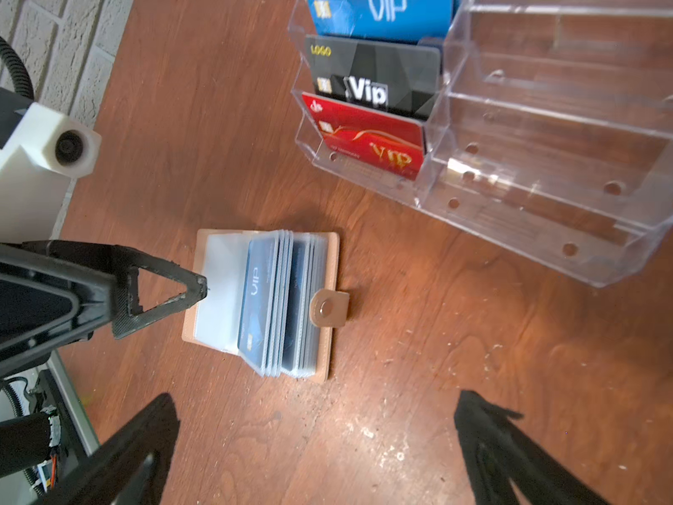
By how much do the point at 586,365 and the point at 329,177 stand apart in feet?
0.611

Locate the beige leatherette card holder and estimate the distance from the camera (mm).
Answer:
(329,262), 217 mm

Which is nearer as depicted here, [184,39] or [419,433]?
[419,433]

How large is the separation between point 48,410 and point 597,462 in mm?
638

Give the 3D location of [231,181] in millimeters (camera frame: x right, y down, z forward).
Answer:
(-108, -68, 281)

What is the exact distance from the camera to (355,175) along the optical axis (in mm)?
216

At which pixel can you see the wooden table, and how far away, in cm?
[408, 349], 18.8 cm

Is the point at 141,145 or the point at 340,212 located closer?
the point at 340,212

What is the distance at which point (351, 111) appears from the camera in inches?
6.53

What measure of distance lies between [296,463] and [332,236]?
6.54 inches

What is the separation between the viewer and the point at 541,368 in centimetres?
15.7

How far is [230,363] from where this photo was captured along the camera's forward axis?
0.857 ft

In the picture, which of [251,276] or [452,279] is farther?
[251,276]

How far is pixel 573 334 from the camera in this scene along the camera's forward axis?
6.00 inches

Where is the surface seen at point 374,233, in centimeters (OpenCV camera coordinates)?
(2.6, -1.3, 20.6)

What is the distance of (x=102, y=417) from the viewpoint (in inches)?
14.12

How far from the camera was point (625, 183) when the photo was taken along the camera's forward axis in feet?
0.483

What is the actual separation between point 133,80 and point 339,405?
52.8 cm

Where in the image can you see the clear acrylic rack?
(584, 175)

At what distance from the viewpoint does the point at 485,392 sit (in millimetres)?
167
